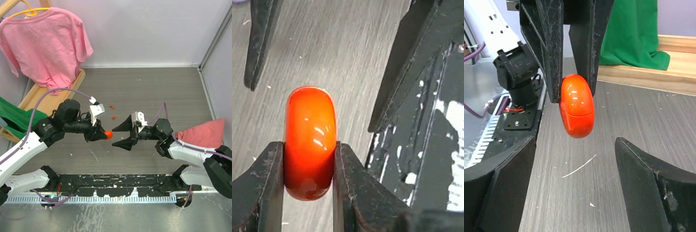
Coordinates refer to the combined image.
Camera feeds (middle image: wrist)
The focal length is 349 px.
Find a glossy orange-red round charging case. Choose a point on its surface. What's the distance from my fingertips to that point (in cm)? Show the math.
Where the fingertips would meet: at (305, 150), depth ≈ 14.9 cm
Glossy orange-red round charging case: at (310, 130), depth ≈ 13.1 cm
Forward = object depth − fingertip depth = 13.1 − 14.9 = -1.8 cm
Right of the fingertips ≈ 0.2 cm
Down from the fingertips ≈ -0.9 cm
Total distance = √(forward² + right² + down²) = √((-1.8)² + 0.2² + (-0.9)²) = 2.0 cm
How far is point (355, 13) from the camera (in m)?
0.414
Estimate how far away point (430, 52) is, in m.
0.158
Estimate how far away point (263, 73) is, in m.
0.377
